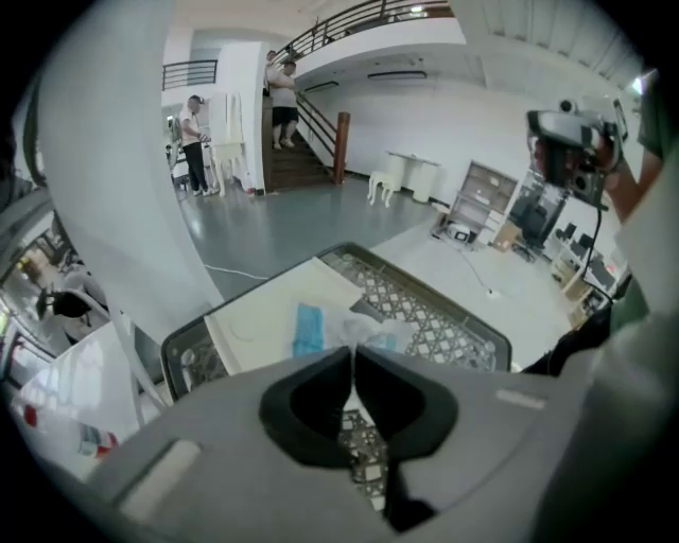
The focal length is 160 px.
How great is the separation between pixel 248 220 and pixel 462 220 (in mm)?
3471

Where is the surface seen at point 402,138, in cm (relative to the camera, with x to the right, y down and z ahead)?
(120.8, -277.1, 269.7)

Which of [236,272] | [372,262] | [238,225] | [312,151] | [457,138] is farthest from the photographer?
[312,151]

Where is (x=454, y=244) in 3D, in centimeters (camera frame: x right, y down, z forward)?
(172.5, -40.0, 222.1)

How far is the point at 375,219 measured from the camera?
1745 mm

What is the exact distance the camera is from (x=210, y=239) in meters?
1.12

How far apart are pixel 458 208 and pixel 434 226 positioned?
0.75m

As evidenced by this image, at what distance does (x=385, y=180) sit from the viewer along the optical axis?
196.2cm

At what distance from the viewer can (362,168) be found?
3709 millimetres

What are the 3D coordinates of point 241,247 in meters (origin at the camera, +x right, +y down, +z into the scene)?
(-0.785, -0.168, 1.081)

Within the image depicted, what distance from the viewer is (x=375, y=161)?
3403 mm

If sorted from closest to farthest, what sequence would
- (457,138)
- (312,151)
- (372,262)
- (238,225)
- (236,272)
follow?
(372,262) < (236,272) < (238,225) < (457,138) < (312,151)

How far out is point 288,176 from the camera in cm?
230.9

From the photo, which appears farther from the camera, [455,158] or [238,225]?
[455,158]

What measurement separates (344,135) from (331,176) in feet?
2.67

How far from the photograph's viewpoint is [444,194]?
2.72 m

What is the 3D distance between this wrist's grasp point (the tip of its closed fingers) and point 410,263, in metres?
1.75

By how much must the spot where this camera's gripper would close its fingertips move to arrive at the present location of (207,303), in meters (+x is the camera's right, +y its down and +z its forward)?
(-0.388, 0.041, 0.246)

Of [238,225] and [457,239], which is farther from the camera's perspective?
[457,239]

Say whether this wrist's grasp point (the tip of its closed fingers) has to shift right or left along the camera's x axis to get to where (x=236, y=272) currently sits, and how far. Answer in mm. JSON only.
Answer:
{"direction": "left", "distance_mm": 696}

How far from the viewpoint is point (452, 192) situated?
2586 mm

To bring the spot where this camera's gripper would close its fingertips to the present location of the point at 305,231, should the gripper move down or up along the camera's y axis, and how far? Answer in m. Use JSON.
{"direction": "up", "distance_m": 0.384}

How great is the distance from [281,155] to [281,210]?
5.451ft

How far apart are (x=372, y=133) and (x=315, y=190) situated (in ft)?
7.69

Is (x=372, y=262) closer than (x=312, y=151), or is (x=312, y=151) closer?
(x=372, y=262)

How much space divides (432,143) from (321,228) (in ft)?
9.72

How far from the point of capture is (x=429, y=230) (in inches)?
91.91
